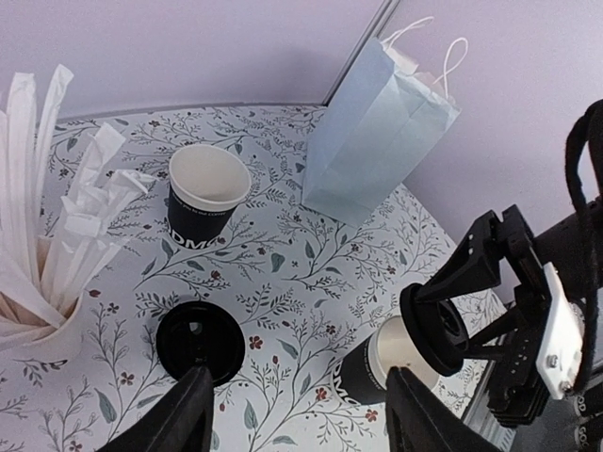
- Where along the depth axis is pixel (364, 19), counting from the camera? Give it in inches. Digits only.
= 26.9
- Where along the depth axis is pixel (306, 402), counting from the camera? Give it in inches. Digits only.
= 12.4
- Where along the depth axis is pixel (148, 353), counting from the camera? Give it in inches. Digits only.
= 10.9
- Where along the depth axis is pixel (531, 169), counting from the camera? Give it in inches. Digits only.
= 22.3
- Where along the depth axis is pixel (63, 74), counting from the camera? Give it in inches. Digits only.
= 5.7
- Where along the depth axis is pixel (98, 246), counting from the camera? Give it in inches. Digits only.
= 4.8
